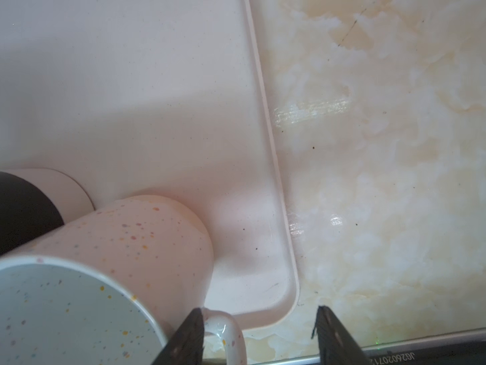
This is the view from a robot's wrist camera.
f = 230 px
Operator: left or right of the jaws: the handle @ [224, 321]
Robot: Going by the photo, left.
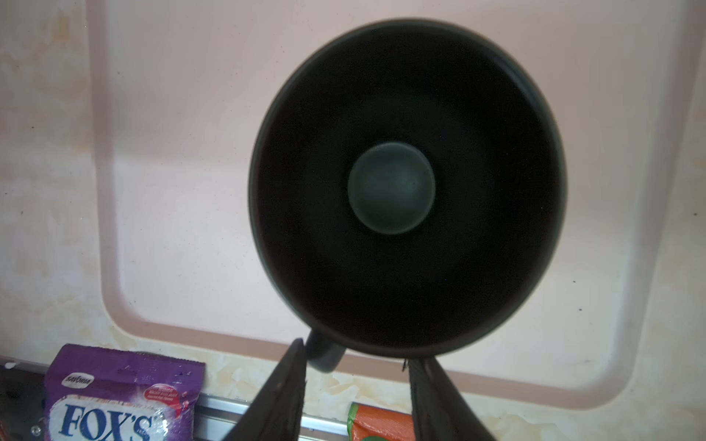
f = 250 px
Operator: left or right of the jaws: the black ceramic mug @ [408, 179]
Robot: Going by the photo, right.
